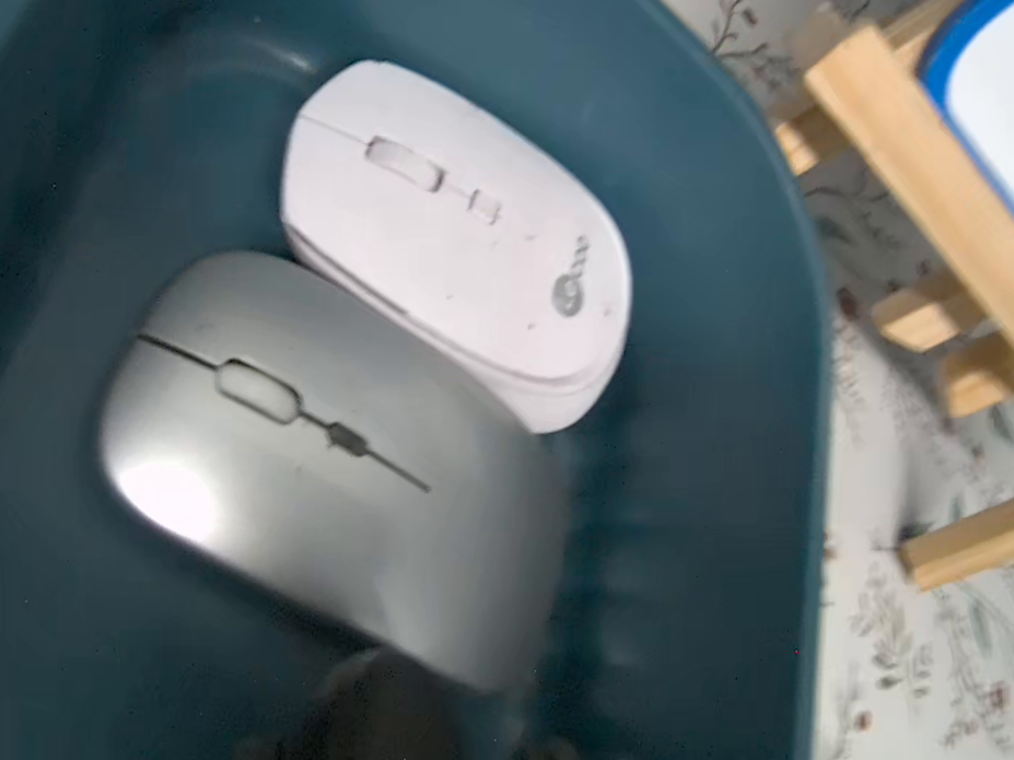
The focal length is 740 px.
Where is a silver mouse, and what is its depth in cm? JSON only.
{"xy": [300, 440], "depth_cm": 13.4}
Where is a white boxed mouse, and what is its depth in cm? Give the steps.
Location: (438, 217)
Edge pixels: (299, 115), (620, 352)
Size in pixels = sqrt((620 - 299)**2 + (352 - 115)**2) = 399 px
True size ~ 8.6 cm
Depth = focal length * true size / size in pixels = 740 * 8.6 / 399 = 15.9 cm
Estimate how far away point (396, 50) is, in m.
0.160
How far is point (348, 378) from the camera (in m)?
0.143
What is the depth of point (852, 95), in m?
0.156
